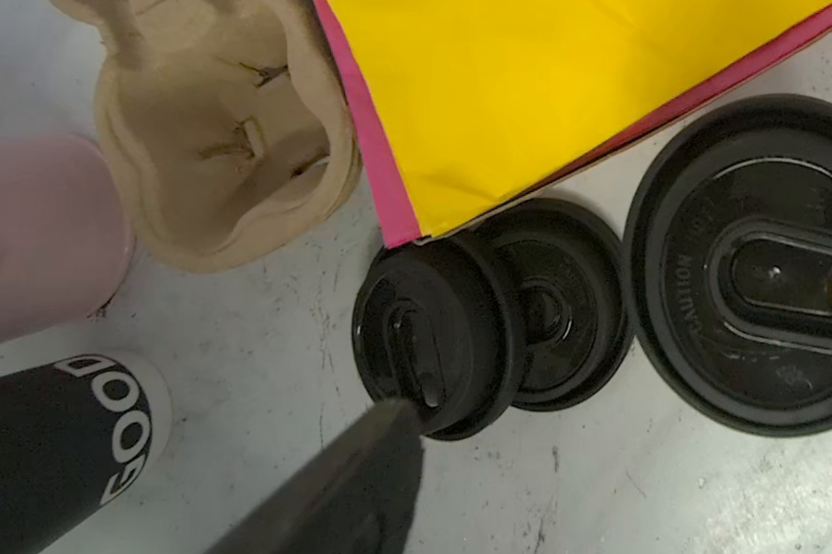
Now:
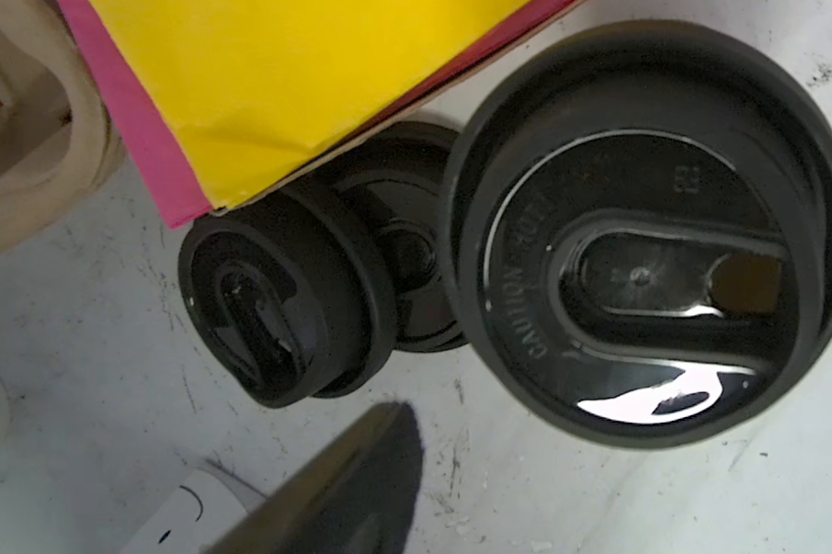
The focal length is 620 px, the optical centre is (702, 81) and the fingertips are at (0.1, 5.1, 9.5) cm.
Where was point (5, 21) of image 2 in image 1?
[303, 85]
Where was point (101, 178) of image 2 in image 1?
[330, 212]
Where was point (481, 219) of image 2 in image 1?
[665, 219]
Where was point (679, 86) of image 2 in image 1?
[811, 133]
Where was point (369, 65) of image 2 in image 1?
[553, 136]
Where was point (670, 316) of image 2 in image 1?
[796, 310]
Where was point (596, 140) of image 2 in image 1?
[751, 166]
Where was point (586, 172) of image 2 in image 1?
[742, 188]
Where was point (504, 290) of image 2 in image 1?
[676, 274]
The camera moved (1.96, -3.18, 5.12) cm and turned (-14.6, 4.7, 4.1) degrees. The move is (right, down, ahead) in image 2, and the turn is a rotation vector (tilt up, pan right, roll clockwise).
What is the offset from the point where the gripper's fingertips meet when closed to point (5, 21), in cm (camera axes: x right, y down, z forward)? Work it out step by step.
In image 1: (303, 85)
Lens distortion: small
With the camera's turn undone = (303, 85) rotated by (14.6, -4.7, -4.1) degrees = (210, -47)
Disparity in x = 210 - 5 = 205 px
Pixels from centre = 210 - 702 = -492 px
Depth = (focal length * move right - pixels from centre * move ahead) / disparity = (620 * 1.96 - (-492) * 5.12) / 205 = (1215.2 - (-2519.04)) / 205 = 3734.24 / 205 = 18.2 cm
Right of the camera ~ -20.5 cm
Down from the camera ~ -1.6 cm
From the fingertips = (right, down, depth) - fingertips = (-20.5, -1.6, 18.2) - (0.1, 5.1, 9.5) = (-20.6, -6.7, 8.7) cm
Would the fingertips close on that exact spot? no
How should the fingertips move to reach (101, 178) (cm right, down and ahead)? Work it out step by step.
In image 1: (330, 212)
Lens distortion: small
With the camera's turn undone = (330, 212) rotated by (14.6, -4.7, -4.1) degrees = (274, 83)
Disparity in x = 274 - 101 = 173 px
Pixels from centre = 274 - 702 = -428 px
Depth = (focal length * move right - pixels from centre * move ahead) / disparity = (620 * 1.96 - (-428) * 5.12) / 173 = (1215.2 - (-2191.36)) / 173 = 3406.56 / 173 = 19.7 cm
Right of the camera ~ -19.2 cm
Down from the camera ~ 2.9 cm
From the fingertips = (right, down, depth) - fingertips = (-19.2, 2.9, 19.7) - (0.1, 5.1, 9.5) = (-19.3, -2.2, 10.2) cm
Would the fingertips close on that exact spot? no
